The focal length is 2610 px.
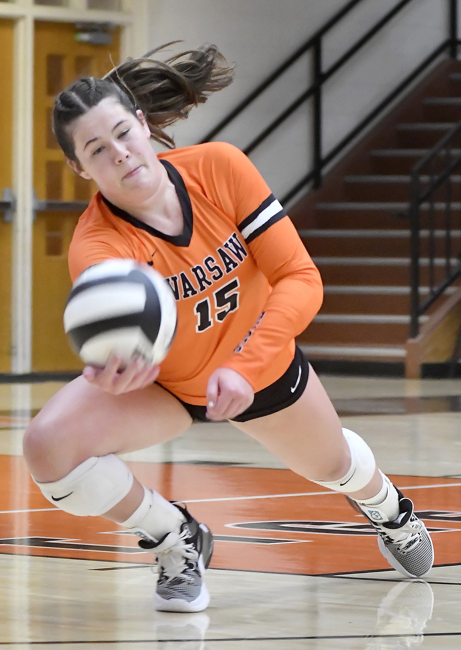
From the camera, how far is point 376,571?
18.7 feet

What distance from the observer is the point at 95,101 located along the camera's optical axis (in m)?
5.10

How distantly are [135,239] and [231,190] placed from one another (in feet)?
0.85

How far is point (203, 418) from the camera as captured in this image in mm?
5492

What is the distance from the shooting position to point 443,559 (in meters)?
5.93

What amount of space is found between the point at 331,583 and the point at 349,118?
16.2m

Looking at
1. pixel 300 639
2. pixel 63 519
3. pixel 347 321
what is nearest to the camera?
pixel 300 639

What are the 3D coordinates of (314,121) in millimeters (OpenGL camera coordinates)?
(673, 1619, -20812)

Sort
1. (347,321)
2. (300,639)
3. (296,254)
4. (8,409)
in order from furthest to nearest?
(347,321) > (8,409) > (296,254) > (300,639)

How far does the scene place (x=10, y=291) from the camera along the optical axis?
59.0 ft

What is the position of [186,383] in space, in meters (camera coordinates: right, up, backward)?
(-0.09, -0.12, -5.34)

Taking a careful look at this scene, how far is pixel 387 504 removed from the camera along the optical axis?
5.76 m

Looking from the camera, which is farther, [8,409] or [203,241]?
[8,409]

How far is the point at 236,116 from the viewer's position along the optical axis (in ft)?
65.1

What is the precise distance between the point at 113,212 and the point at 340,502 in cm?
242

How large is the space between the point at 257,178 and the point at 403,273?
13706 millimetres

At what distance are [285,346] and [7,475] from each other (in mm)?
3602

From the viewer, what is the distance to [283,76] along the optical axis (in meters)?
20.5

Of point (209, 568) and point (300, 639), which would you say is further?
point (209, 568)

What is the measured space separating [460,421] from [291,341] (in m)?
6.34

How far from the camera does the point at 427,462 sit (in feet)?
30.4

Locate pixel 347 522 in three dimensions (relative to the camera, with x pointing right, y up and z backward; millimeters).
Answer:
(308, -519, -6875)
